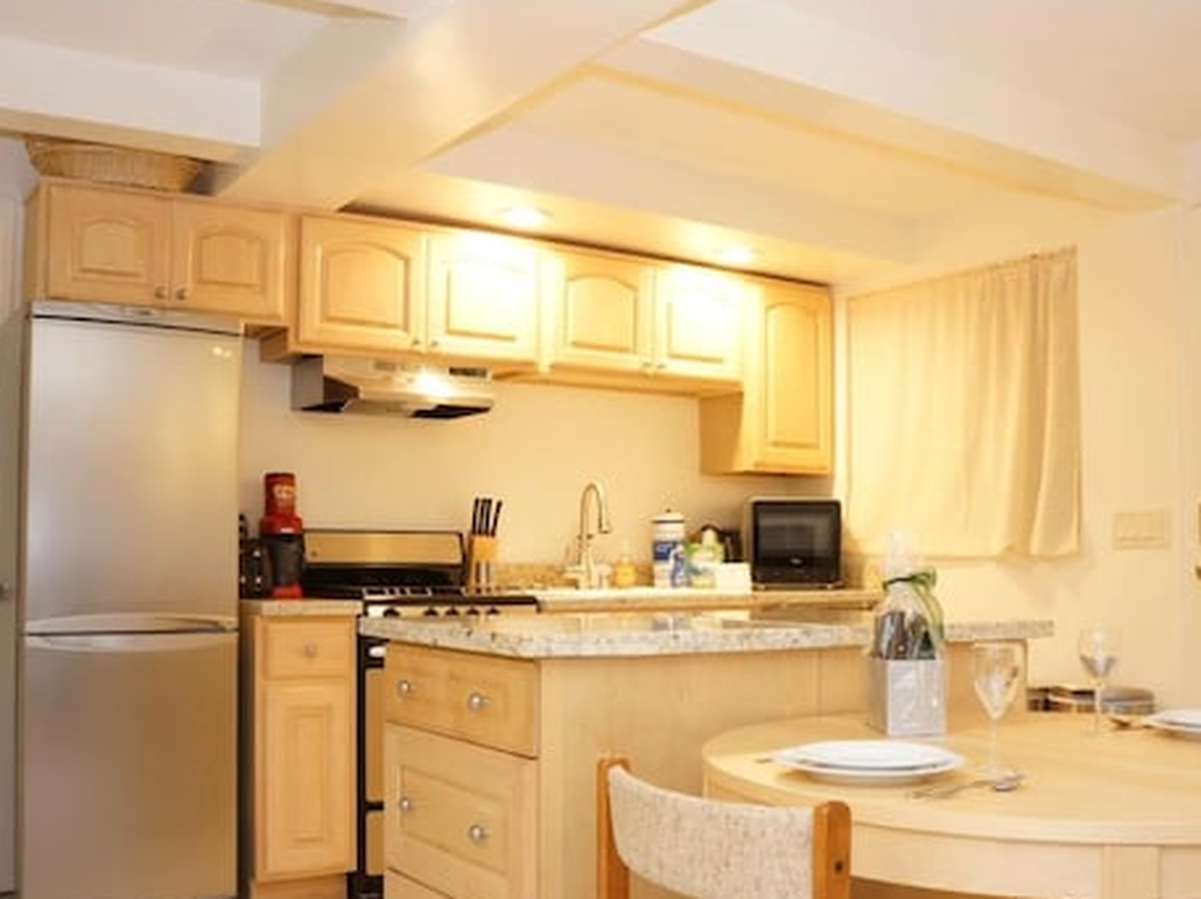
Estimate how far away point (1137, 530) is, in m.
4.37
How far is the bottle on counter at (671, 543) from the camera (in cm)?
526.6
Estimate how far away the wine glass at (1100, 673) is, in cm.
215.0
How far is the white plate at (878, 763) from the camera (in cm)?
174.4
